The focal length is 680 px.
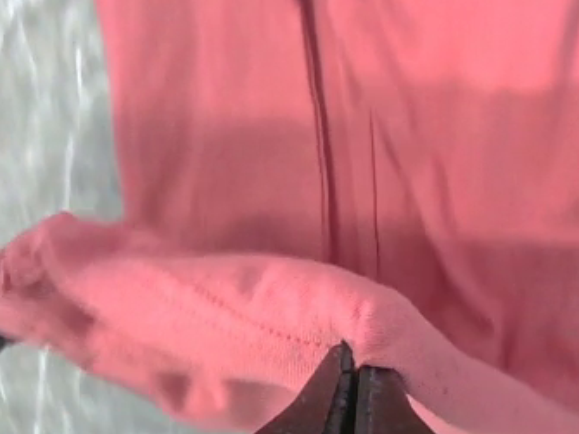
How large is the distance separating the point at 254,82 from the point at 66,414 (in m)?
0.249

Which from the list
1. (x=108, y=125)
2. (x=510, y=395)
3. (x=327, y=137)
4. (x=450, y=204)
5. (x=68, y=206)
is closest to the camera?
(x=510, y=395)

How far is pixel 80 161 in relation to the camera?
39.1 cm

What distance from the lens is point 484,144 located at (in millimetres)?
253

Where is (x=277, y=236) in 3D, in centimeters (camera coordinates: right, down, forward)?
(-0.5, 0.9, 30.9)

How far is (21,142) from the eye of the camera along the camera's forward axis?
0.416m

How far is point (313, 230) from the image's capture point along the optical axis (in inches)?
11.74

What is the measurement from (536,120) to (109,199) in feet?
0.768

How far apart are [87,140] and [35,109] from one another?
0.139ft

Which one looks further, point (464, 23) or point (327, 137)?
point (327, 137)

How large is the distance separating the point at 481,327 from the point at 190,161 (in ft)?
0.520

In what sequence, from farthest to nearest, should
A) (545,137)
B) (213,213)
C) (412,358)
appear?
1. (213,213)
2. (545,137)
3. (412,358)

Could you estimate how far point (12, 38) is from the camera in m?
0.408

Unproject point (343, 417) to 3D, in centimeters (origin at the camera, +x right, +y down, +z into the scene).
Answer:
(0.8, 3.0, 10.0)

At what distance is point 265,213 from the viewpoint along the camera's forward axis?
312 mm

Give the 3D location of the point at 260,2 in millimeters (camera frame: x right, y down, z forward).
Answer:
(-11, -90, 302)

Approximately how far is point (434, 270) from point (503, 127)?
62mm

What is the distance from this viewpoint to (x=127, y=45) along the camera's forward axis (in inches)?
13.65

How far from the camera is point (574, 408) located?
23.2 cm

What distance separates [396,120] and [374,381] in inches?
6.73

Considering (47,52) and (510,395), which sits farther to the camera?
(47,52)

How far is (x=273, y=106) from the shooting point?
12.02 inches

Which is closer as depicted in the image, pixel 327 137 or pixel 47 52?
pixel 327 137
